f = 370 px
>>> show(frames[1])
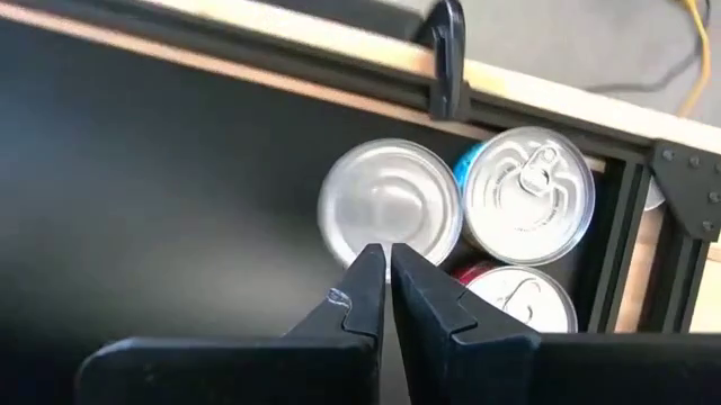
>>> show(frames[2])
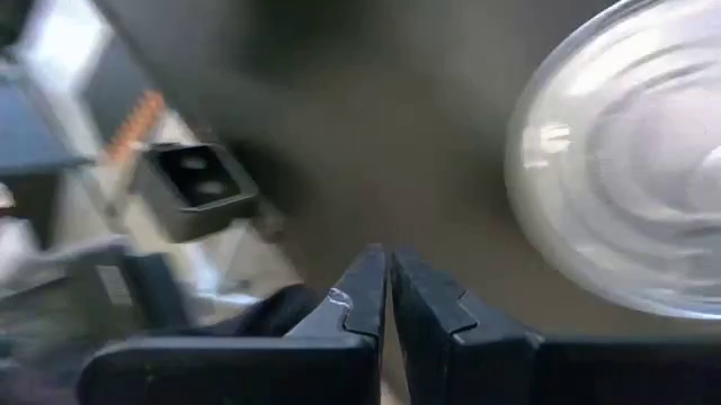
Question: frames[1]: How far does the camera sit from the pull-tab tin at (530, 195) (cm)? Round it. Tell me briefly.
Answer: Approximately 23 cm.

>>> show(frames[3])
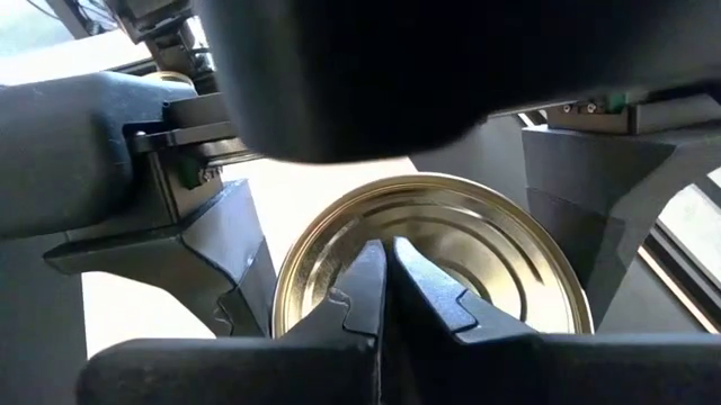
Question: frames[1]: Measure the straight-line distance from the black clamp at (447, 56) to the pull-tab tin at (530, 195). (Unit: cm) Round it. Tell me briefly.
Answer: Just about 10 cm.

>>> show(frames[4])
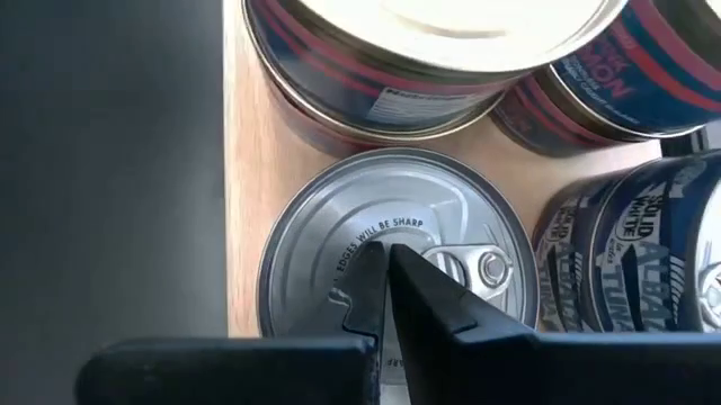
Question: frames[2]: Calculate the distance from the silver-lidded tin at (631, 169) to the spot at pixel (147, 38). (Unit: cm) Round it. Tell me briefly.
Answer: ~29 cm

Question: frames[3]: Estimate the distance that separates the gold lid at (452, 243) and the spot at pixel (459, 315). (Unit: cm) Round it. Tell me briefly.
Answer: Straight line: 6 cm.

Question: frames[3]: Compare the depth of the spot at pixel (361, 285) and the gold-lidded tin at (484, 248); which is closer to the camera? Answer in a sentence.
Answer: The spot at pixel (361, 285) is nearer.

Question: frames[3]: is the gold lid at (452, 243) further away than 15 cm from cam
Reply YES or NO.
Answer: NO

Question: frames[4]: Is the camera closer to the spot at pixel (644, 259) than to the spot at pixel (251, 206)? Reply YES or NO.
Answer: YES

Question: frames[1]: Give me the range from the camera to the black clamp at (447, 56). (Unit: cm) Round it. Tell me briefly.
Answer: 23 cm or so.

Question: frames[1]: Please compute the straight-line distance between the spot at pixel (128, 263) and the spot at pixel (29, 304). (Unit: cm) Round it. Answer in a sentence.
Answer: The distance is about 7 cm.

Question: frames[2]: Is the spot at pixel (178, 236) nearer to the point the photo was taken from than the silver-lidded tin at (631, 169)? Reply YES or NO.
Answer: NO

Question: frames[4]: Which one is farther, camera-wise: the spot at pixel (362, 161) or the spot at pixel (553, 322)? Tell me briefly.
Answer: Probably the spot at pixel (553, 322).

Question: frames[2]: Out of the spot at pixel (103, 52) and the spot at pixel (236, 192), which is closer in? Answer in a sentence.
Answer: The spot at pixel (236, 192) is nearer the lens.

